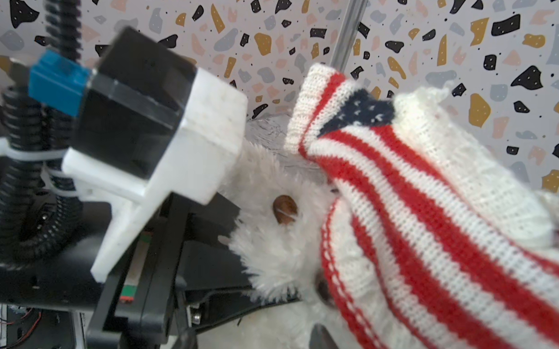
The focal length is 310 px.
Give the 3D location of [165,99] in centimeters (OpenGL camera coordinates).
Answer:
(-3.0, 1.9, -7.8)

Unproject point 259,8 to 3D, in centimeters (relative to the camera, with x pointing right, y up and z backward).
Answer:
(-4.8, 34.8, -68.0)

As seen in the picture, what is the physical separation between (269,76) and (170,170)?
759 mm

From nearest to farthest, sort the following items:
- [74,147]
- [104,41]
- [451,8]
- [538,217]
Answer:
[74,147] < [538,217] < [104,41] < [451,8]

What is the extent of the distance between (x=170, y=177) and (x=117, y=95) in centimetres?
2.8

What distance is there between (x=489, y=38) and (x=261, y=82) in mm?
484

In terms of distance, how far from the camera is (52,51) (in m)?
0.088

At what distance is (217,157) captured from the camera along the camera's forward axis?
88 millimetres

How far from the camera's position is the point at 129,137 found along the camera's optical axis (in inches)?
3.21

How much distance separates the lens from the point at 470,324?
105 mm

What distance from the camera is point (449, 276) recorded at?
0.107 m

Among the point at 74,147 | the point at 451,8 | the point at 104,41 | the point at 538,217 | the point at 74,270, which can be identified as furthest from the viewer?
the point at 451,8

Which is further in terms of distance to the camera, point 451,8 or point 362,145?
point 451,8

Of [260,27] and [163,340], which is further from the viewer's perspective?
[260,27]

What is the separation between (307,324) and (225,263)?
75 mm

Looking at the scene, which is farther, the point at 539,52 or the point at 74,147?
the point at 539,52

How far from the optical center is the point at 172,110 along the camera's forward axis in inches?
3.08

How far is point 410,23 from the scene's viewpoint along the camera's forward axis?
715 mm

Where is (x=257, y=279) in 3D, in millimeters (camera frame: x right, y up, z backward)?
(-11, -44, -139)

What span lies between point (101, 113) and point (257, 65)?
73.3 centimetres

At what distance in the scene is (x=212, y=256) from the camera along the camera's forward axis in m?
0.139

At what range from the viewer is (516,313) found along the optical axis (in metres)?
0.101

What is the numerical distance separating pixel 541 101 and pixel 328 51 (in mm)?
477
